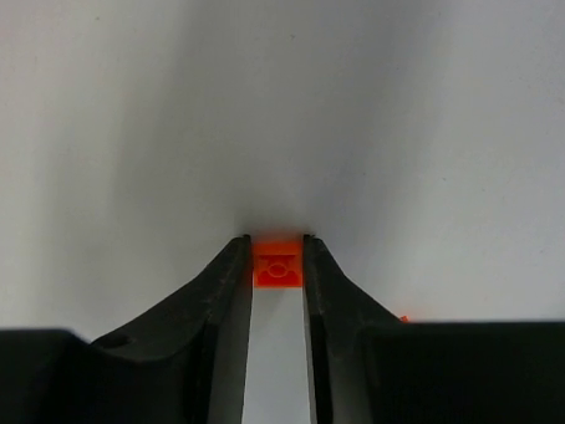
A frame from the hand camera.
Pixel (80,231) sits 14.7 centimeters from the camera.
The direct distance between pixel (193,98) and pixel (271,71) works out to 2.1 centimeters.
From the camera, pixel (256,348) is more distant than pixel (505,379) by 14.9 centimeters.
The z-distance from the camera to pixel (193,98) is 12.0 centimeters.
